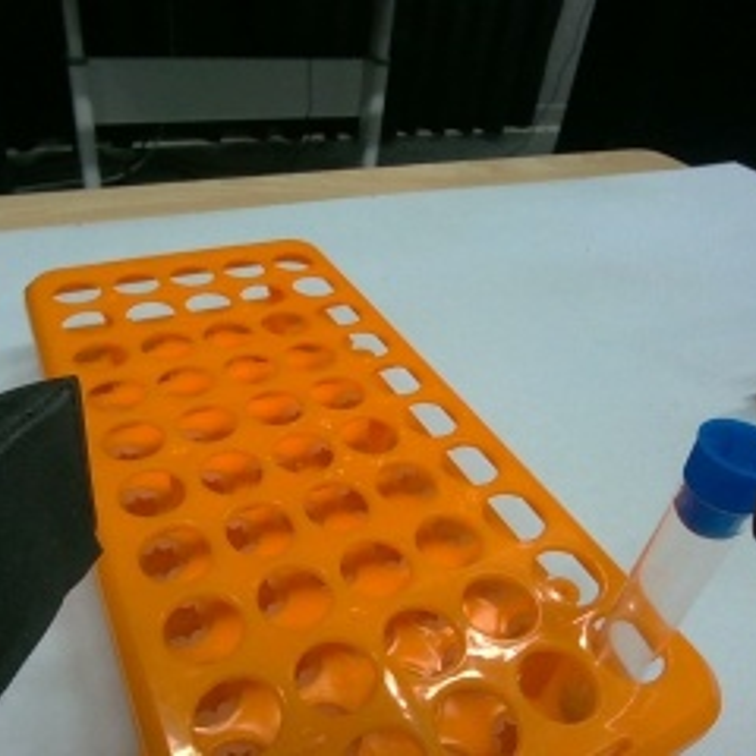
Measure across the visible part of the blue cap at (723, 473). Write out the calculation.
Physical span ≈ 2.3 cm
Edge pixels: (706, 537), (738, 422)
Apparent span = √((738 − 706)² + (537 − 422)²) = 119 px
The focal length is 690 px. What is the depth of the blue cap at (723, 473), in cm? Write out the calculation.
Distance = focal length × physical span ÷ apparent span = 690 × 2.3 ÷ 119 = 13.3 cm
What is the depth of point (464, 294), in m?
0.394
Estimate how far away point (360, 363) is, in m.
0.245
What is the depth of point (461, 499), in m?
0.198
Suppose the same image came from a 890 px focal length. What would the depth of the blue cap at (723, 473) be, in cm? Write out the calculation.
Distance = focal length × physical span ÷ apparent span = 890 × 2.3 ÷ 119 = 17.2 cm
